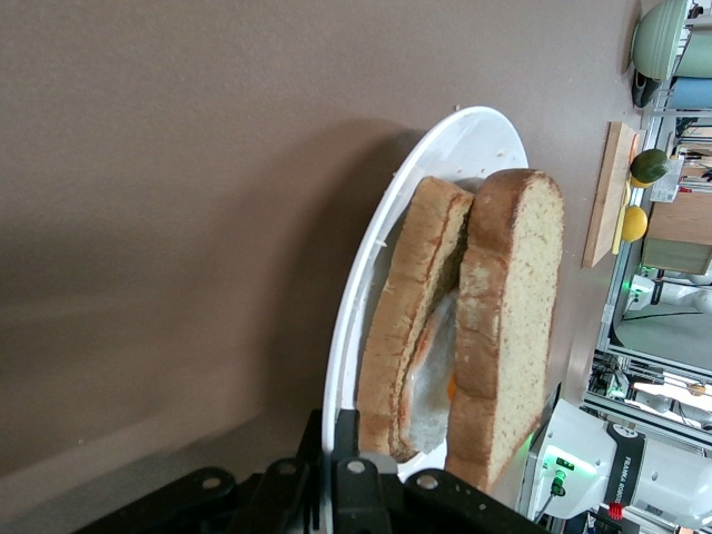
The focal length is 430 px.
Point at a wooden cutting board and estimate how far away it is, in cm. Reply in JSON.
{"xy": [621, 139], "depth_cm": 69.5}
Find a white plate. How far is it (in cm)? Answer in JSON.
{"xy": [475, 144], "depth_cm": 18.8}
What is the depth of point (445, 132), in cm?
15.7
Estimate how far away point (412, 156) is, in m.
0.139
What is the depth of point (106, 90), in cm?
9.1
